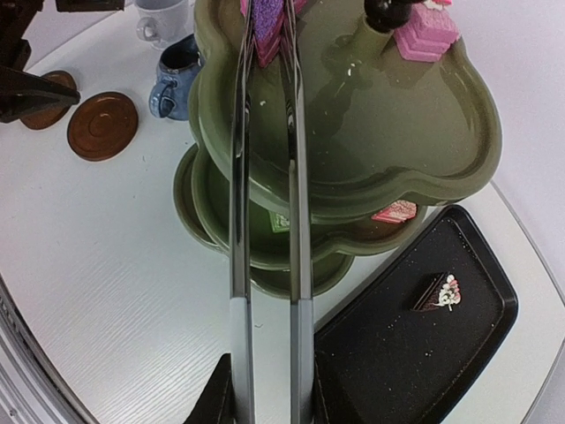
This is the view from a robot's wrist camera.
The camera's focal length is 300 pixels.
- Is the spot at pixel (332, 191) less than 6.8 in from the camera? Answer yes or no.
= yes
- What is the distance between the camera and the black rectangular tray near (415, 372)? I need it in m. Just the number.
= 0.353
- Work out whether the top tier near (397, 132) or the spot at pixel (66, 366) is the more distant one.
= spot at pixel (66, 366)
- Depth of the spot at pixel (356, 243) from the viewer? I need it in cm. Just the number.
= 23.9
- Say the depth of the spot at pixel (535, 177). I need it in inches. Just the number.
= 15.5
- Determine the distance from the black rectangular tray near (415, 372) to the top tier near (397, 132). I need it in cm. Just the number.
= 35.8
